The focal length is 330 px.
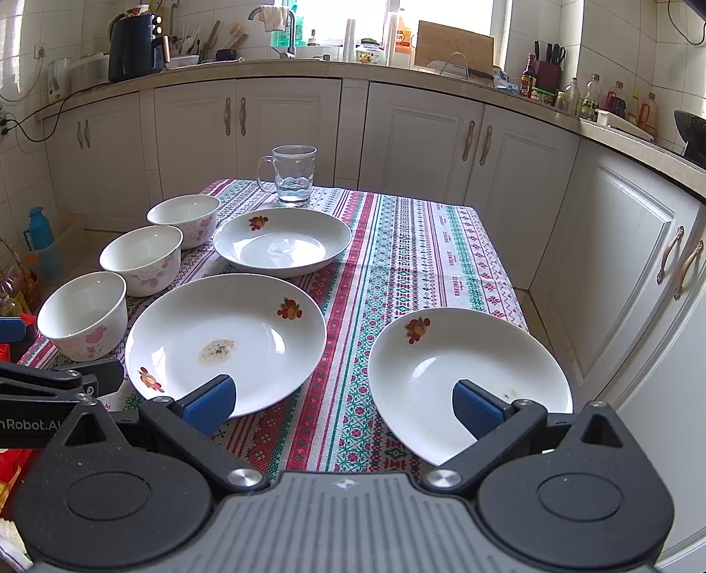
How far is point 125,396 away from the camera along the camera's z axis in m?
0.240

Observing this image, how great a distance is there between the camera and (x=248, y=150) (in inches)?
44.61

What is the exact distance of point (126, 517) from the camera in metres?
0.036

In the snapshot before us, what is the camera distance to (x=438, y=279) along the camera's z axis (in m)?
0.435

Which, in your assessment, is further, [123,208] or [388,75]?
[123,208]

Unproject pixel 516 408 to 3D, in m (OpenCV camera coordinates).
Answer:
(0.049, 0.036, 0.088)

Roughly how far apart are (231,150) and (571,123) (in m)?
1.206

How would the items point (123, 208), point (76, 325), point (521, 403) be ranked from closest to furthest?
1. point (521, 403)
2. point (76, 325)
3. point (123, 208)

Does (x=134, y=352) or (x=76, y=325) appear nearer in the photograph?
(x=134, y=352)

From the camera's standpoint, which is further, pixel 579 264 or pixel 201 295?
pixel 579 264

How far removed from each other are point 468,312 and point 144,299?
14.42 inches

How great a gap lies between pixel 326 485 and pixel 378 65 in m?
1.103

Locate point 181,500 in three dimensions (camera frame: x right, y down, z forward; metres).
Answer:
(-0.029, 0.036, 0.044)

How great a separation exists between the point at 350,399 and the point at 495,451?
21.9cm

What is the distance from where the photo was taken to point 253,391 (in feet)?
0.865

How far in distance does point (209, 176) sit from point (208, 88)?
0.357 m

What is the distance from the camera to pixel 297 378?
257mm

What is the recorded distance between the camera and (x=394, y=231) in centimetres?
54.3

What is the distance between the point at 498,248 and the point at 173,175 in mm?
1334

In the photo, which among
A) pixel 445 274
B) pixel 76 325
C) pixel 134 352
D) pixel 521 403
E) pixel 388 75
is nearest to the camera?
pixel 521 403

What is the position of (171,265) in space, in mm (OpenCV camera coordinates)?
(-211, -26, 354)

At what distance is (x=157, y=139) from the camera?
1121 millimetres

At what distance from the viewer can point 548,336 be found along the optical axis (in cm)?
106.5
